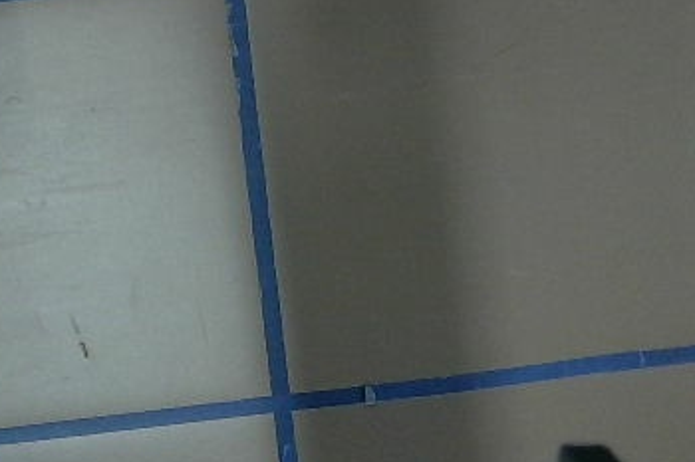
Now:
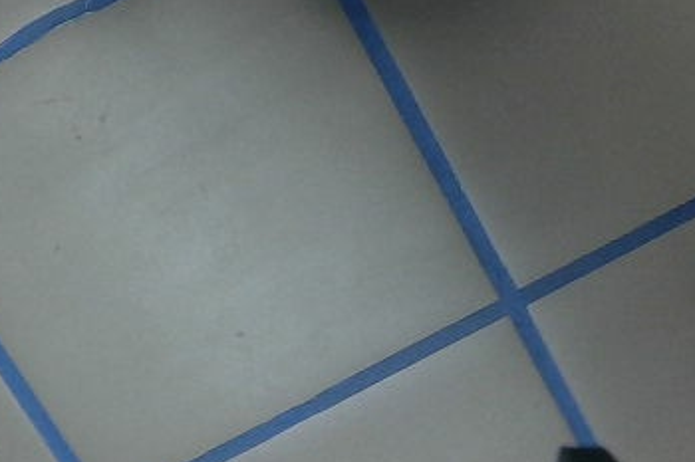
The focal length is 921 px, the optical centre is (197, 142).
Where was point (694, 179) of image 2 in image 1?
[35, 409]
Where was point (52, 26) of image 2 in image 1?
out of view
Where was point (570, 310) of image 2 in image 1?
out of view
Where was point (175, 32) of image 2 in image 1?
out of view
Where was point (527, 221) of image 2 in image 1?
out of view
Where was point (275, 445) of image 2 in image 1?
out of view
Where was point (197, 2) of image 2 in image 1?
out of view
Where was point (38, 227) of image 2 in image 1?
out of view
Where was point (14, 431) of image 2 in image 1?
out of view
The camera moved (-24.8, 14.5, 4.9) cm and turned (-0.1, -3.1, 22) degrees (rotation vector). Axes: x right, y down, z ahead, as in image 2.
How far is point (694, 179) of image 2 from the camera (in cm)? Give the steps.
In image 1: (35, 409)
Lens distortion: small
With the camera's turn undone = (35, 409) rotated by (0.1, 3.1, -22) degrees = (195, 438)
Shift in x = 195 - 694 = -499 px
Pixels from centre = 195 - 197 = -2 px
Depth = (focal length * move right - pixels from centre * move ahead) / shift = (921 * (-24.8) - (-2) * 4.9) / (-499) = (-22840.8 - (-9.8)) / (-499) = -22831 / (-499) = 45.8 cm
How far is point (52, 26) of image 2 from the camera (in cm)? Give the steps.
In image 1: out of view, so can't triangulate
Estimated depth: about 43.5 cm
